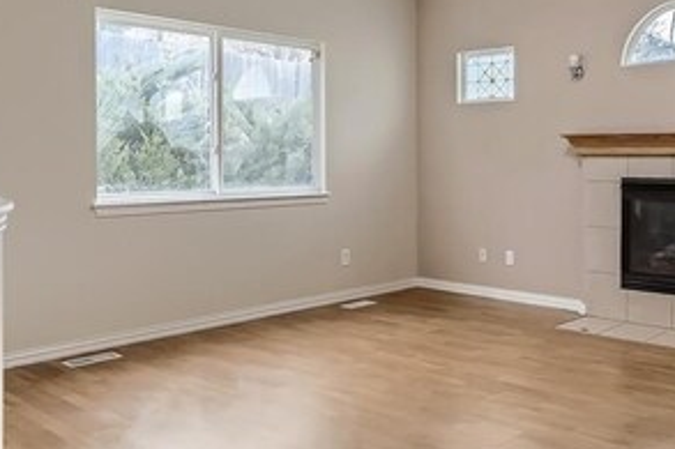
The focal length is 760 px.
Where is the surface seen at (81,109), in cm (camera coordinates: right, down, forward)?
(-153, -72, 487)

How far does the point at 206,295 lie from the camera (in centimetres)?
554

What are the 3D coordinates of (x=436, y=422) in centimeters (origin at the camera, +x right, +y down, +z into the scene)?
(46, 88, 350)

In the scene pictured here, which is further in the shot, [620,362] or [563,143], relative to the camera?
[563,143]

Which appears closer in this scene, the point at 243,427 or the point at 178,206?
the point at 243,427

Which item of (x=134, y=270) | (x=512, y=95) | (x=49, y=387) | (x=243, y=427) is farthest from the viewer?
(x=512, y=95)

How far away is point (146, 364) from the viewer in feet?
15.2

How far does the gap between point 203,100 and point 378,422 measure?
2896mm

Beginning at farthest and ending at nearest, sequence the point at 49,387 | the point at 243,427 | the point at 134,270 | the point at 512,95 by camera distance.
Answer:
the point at 512,95 → the point at 134,270 → the point at 49,387 → the point at 243,427

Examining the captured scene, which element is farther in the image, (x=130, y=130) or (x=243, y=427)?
(x=130, y=130)

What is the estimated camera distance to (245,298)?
5.76 m

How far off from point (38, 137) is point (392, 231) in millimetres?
3106

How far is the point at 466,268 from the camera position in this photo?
6.60m

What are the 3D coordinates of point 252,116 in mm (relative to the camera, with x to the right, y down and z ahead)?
(-620, -824, 5808)

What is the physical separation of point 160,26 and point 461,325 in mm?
2909

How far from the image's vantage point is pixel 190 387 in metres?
4.16

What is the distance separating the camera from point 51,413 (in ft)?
12.7

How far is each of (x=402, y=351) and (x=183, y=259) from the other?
1647 millimetres

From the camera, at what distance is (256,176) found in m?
5.88

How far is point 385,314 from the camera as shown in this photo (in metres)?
5.84

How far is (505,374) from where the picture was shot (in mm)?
4187

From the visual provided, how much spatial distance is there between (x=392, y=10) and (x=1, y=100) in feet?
11.0

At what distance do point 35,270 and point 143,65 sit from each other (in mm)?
1461
